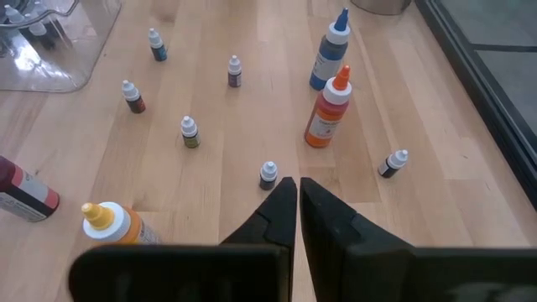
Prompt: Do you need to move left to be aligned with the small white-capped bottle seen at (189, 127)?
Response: yes

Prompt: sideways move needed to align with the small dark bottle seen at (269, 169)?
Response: 9 mm to the left

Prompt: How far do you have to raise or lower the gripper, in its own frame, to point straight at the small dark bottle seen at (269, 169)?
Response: 63 mm down

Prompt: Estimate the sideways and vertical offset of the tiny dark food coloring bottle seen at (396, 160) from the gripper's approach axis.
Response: 136 mm to the right, then 66 mm down

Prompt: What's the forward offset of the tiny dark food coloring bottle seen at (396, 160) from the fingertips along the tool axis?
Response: 192 mm

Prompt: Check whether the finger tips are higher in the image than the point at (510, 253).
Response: yes

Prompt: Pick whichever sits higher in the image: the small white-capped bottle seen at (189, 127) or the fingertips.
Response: the small white-capped bottle seen at (189, 127)

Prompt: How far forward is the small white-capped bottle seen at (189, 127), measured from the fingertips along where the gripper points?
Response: 201 mm

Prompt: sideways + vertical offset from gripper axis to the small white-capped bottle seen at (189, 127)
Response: 100 mm to the left, then 29 mm down

